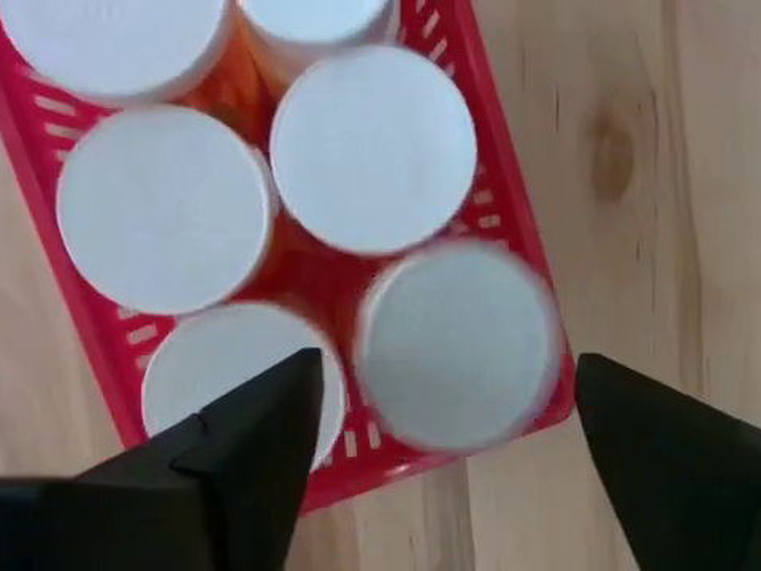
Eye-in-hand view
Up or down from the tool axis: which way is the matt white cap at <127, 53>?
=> up
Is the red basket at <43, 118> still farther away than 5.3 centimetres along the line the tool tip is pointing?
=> No
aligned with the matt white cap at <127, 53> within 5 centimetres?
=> No
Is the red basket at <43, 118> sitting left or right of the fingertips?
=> left
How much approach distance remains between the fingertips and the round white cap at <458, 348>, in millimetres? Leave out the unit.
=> 6
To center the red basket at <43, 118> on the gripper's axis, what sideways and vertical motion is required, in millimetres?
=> 97 left, 53 up
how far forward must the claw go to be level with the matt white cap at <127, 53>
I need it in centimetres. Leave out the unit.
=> 2
